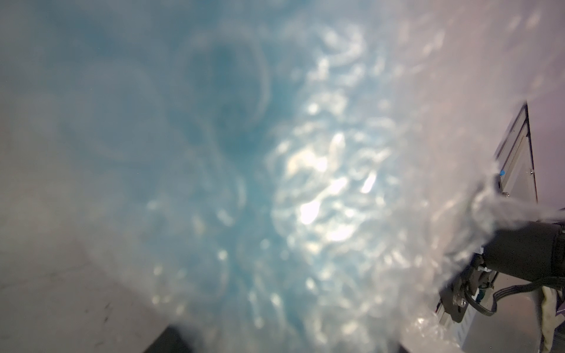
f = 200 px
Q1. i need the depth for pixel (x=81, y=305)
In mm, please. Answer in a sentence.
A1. Pixel (x=81, y=305) appears at a camera distance of 76 millimeters.

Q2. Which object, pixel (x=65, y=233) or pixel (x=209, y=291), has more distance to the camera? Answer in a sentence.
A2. Comparing pixel (x=65, y=233) with pixel (x=209, y=291), the object at greater depth is pixel (x=209, y=291).

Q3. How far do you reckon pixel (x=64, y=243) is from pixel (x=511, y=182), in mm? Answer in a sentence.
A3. The distance from pixel (x=64, y=243) to pixel (x=511, y=182) is 548 millimeters.

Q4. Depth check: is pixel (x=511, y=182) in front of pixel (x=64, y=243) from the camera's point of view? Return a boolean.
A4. False

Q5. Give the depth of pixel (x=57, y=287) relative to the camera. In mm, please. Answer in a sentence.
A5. The camera's distance to pixel (x=57, y=287) comes out to 72 millimeters.

